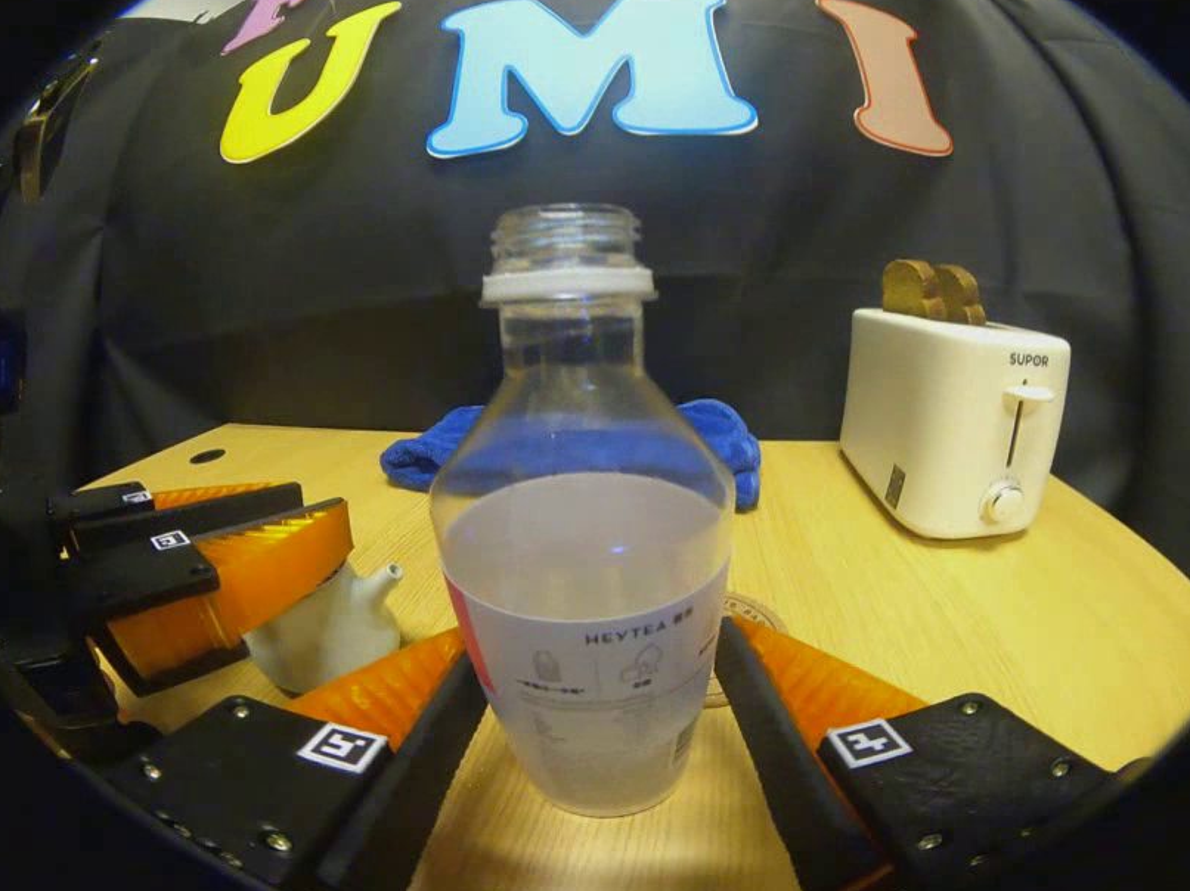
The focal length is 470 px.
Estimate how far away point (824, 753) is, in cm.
6.3
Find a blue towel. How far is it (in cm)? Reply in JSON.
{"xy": [544, 449], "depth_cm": 8.3}
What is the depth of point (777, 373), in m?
0.48
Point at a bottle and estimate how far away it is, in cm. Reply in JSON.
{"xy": [582, 493], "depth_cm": 7.9}
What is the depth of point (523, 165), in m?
0.44
